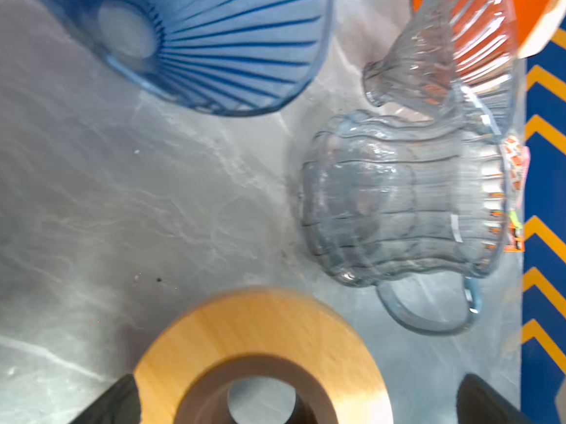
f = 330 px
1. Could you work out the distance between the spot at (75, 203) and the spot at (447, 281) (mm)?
around 337 mm
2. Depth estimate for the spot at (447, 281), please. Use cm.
around 34.1 cm
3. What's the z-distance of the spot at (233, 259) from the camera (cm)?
around 18.0 cm
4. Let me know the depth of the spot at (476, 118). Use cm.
around 15.7 cm
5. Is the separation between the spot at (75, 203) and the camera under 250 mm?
yes
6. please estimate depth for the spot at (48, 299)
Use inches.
around 5.2 in
